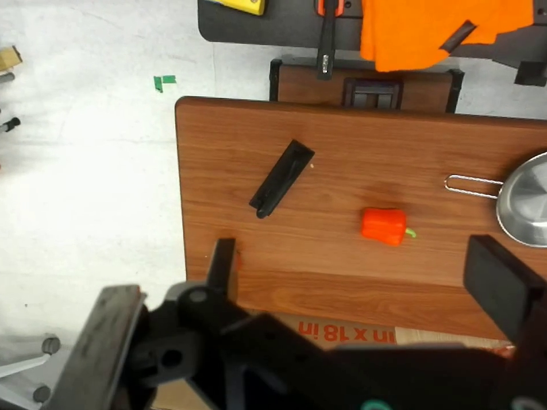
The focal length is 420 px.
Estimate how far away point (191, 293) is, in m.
0.115
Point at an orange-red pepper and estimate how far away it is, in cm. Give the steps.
Position in the image: (385, 228)
Endpoints: (362, 225), (408, 228)
Size in pixels = √((408 - 362)² + (228 - 225)²) = 46 px
Real size ≈ 5.9 cm
Depth = focal length × real size / size in pixels = 420 × 5.9 / 46 = 53.9 cm
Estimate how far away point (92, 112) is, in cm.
137.7
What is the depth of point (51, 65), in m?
1.319
